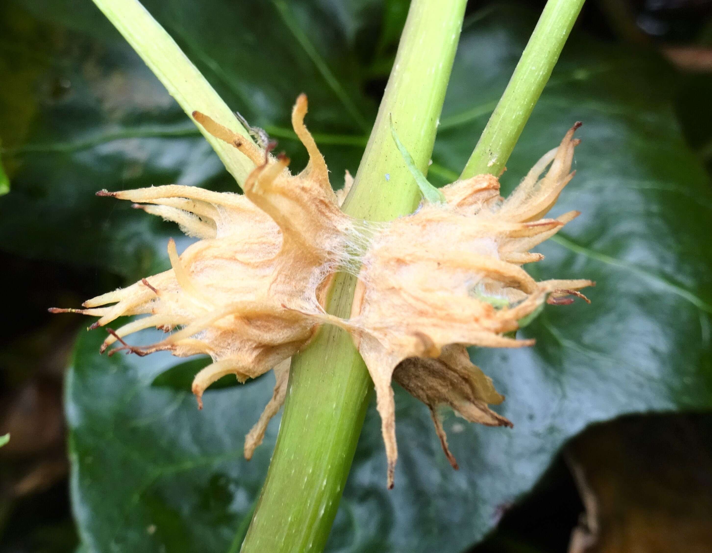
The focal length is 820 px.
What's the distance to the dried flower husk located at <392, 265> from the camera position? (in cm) That's 6.5cm.
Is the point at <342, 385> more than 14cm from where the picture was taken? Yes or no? No.
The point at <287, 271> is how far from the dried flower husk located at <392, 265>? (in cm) I get 0.8cm.
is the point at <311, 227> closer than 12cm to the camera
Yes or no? Yes.
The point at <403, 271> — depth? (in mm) Roughly 64mm.
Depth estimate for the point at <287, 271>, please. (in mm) It's about 66mm away.
